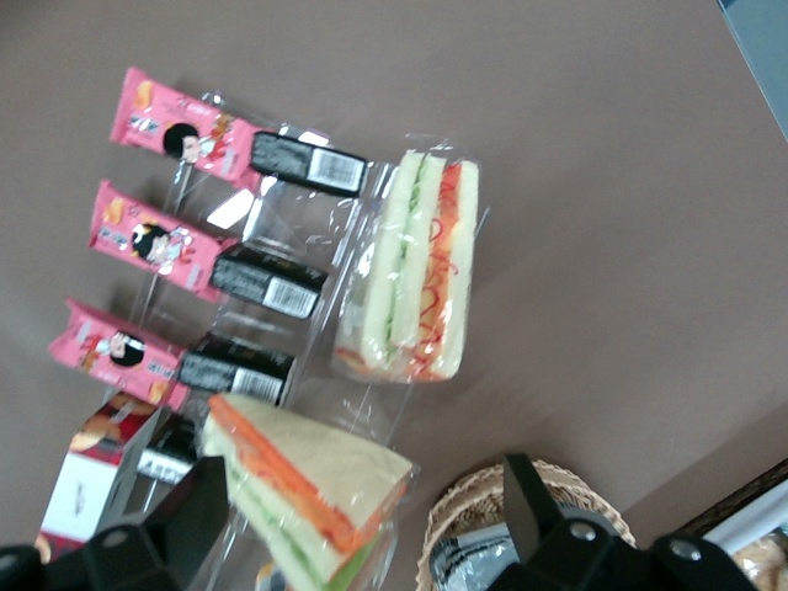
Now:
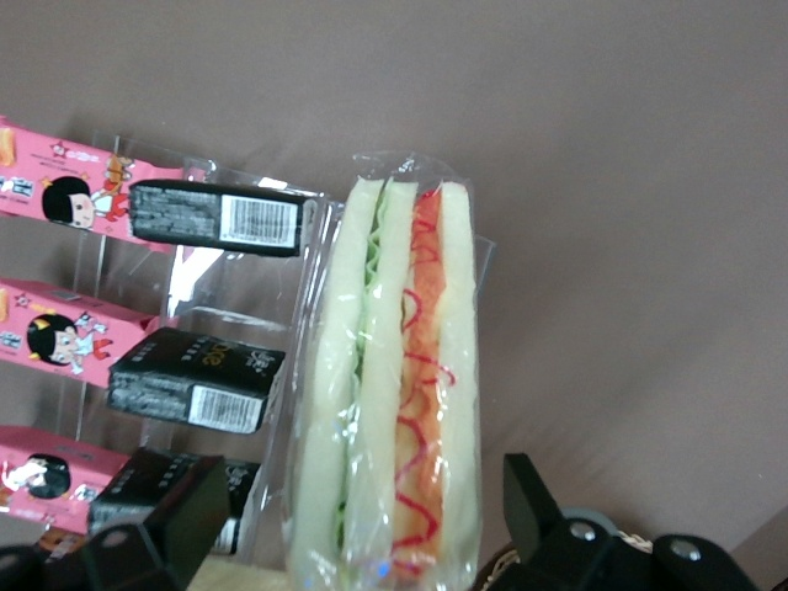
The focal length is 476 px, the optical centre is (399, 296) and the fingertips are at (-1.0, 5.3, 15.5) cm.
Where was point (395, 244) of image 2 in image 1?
[429, 192]
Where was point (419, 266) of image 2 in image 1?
[443, 207]
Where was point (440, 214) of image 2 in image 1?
[458, 180]
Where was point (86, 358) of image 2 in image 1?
[172, 262]
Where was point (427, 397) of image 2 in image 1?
[442, 276]
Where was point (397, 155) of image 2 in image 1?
[434, 139]
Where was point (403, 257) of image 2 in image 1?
[433, 201]
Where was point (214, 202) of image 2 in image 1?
[308, 152]
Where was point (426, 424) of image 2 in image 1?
[440, 288]
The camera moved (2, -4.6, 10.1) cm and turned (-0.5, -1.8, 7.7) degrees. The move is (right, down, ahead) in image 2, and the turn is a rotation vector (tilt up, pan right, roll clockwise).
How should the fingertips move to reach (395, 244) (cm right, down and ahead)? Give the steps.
Match in image 1: (429, 192)
Lens distortion: small
With the camera's turn undone = (429, 192) rotated by (0.5, 1.8, -7.7) degrees = (430, 183)
Parallax in y = 183 - 244 = -61 px
Pixels from centre = 183 - 296 = -113 px
Depth = (focal length * move down - pixels from centre * move ahead) / parallax = (476 * (-4.6) - (-113) * 10.1) / (-61) = (-2189.6 - (-1141.3)) / (-61) = -1048.3 / (-61) = 17.2 cm
Right of the camera = (x - centre x) * depth / focal length = (395 - 399) * 17.2 / 476 = -0.1 cm
Down from the camera = (y - centre y) * depth / focal length = (244 - 296) * 17.2 / 476 = -1.9 cm
Offset = (right, down, depth) - fingertips = (-0.1, -1.9, 17.2) - (-1.0, 5.3, 15.5) = (0.9, -7.2, 1.7) cm
Between the fingers? no
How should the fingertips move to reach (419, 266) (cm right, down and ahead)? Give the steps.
Match in image 1: (443, 207)
Lens distortion: small
With the camera's turn undone = (443, 207) rotated by (0.5, 1.8, -7.7) degrees = (445, 196)
Parallax in y = 196 - 266 = -70 px
Pixels from centre = 196 - 296 = -100 px
Depth = (focal length * move down - pixels from centre * move ahead) / parallax = (476 * (-4.6) - (-100) * 10.1) / (-70) = (-2189.6 - (-1010)) / (-70) = -1179.6 / (-70) = 16.9 cm
Right of the camera = (x - centre x) * depth / focal length = (419 - 399) * 16.9 / 476 = 0.7 cm
Down from the camera = (y - centre y) * depth / focal length = (266 - 296) * 16.9 / 476 = -1.1 cm
Offset = (right, down, depth) - fingertips = (0.7, -1.1, 16.9) - (-1.0, 5.3, 15.5) = (1.7, -6.4, 1.4) cm
Between the fingers? no
